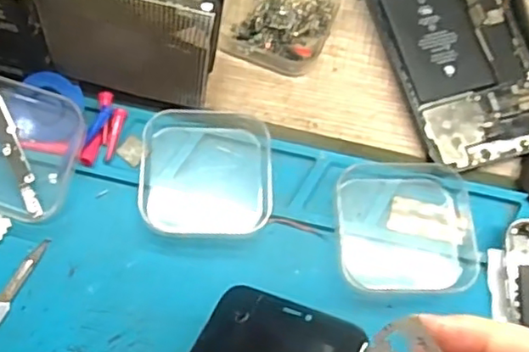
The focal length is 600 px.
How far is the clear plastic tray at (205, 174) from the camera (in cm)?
29.8
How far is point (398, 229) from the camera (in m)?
0.287
